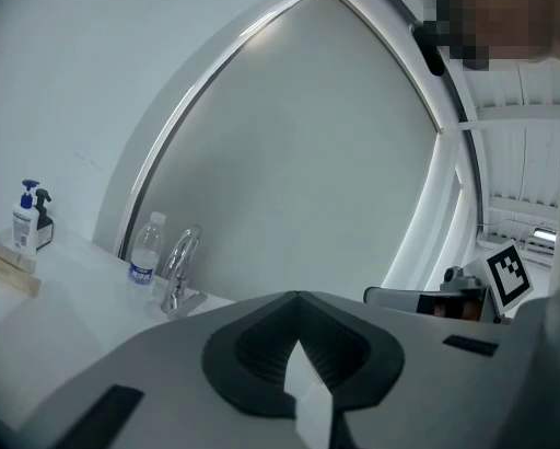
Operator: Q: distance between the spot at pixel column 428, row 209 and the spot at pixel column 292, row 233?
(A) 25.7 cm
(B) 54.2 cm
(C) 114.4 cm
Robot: (C)
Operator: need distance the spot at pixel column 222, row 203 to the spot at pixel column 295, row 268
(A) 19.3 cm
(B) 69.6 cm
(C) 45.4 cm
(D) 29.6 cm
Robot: (C)
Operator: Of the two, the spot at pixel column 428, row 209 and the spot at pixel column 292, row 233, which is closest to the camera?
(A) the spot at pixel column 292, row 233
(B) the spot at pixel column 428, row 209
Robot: (A)
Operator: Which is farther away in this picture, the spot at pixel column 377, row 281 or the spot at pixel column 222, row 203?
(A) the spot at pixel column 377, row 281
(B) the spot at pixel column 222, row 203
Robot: (A)
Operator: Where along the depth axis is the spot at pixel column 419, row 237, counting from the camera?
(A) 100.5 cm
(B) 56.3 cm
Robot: (A)
